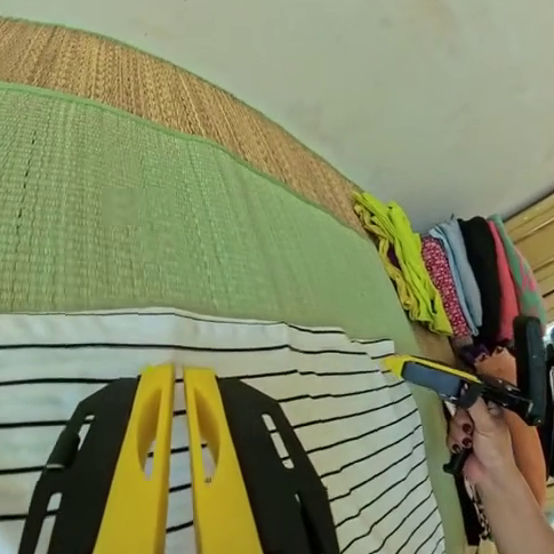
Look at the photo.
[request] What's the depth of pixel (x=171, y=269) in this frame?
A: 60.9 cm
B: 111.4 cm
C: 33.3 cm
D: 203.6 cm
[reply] C: 33.3 cm
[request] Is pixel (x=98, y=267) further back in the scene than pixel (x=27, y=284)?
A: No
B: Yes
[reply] B: Yes
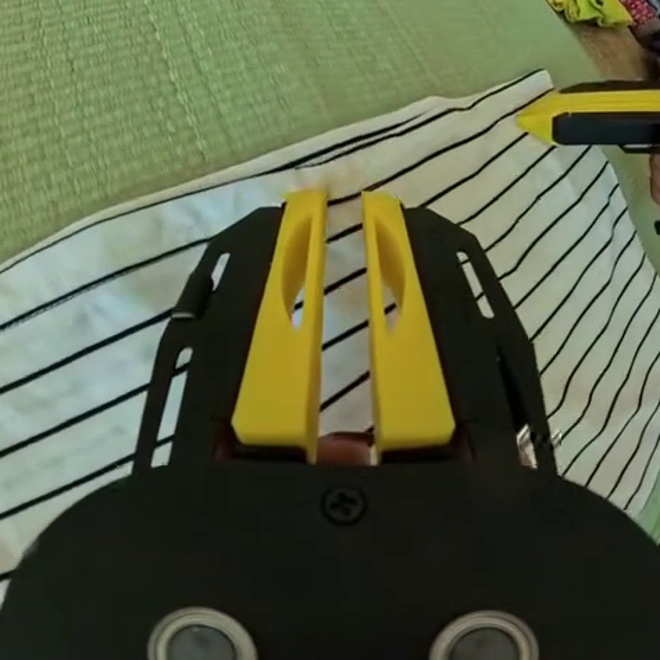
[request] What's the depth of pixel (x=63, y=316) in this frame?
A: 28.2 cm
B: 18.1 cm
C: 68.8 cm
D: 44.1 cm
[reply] B: 18.1 cm
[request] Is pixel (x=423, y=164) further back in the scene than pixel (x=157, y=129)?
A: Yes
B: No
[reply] A: Yes
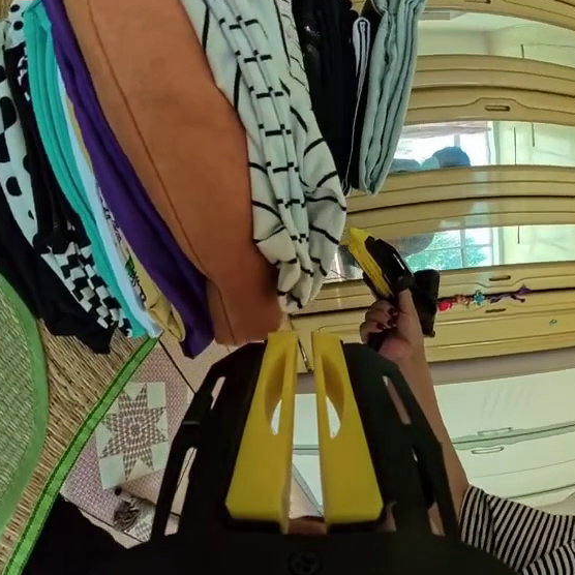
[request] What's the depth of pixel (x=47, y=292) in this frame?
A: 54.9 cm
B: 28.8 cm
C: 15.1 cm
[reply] B: 28.8 cm
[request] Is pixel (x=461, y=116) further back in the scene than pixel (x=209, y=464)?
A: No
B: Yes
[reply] B: Yes
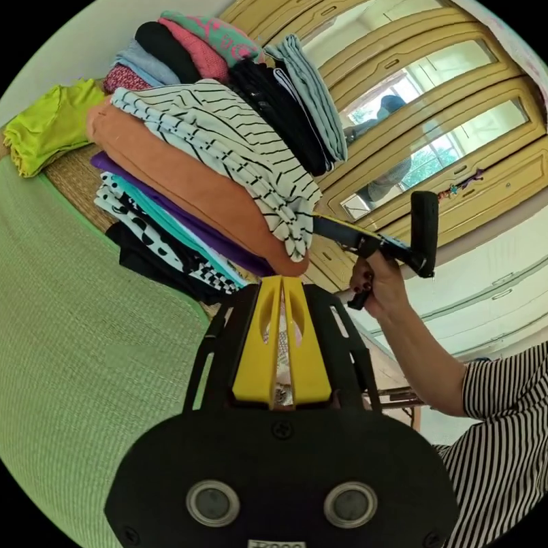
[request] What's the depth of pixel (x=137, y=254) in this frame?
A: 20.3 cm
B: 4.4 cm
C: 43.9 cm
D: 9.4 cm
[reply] C: 43.9 cm
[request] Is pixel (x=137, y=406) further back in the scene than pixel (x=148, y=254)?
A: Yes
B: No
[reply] B: No
